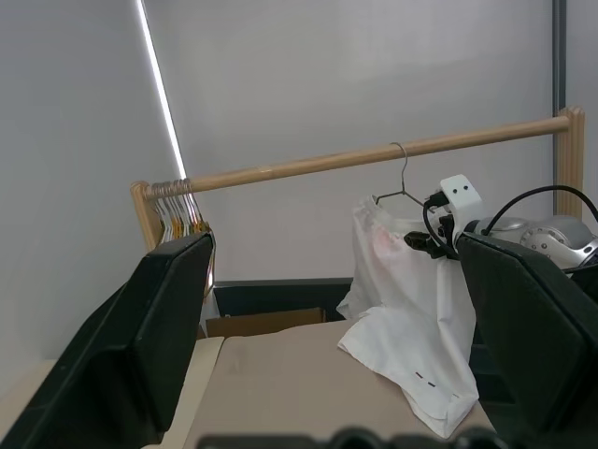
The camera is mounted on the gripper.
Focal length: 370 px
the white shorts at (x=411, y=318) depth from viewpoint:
65cm
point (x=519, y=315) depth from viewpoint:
8cm
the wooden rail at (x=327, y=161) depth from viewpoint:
76cm
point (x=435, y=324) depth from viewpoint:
60cm
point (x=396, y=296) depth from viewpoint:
69cm
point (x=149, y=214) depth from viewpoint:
73cm
